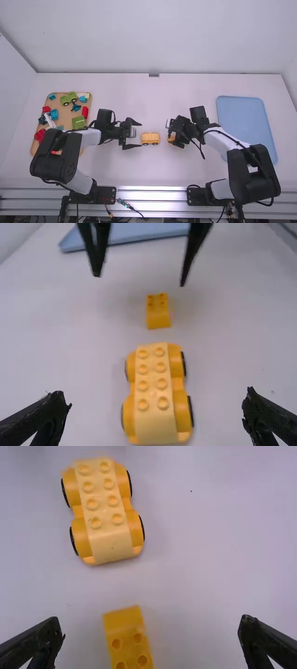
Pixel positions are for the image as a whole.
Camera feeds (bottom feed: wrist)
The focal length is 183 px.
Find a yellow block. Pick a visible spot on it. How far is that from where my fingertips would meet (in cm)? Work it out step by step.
Where the fingertips would meet: at (150, 626), depth ≈ 9.5 cm
Yellow block: at (127, 638), depth ≈ 13.6 cm
Forward = object depth − fingertip depth = 13.6 − 9.5 = 4.1 cm
Right of the fingertips ≈ -1.7 cm
Down from the fingertips ≈ 2.4 cm
Total distance = √(forward² + right² + down²) = √(4.1² + (-1.7)² + 2.4²) = 5.0 cm
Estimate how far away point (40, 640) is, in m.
0.078
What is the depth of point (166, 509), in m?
0.195
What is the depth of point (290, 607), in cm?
18.7
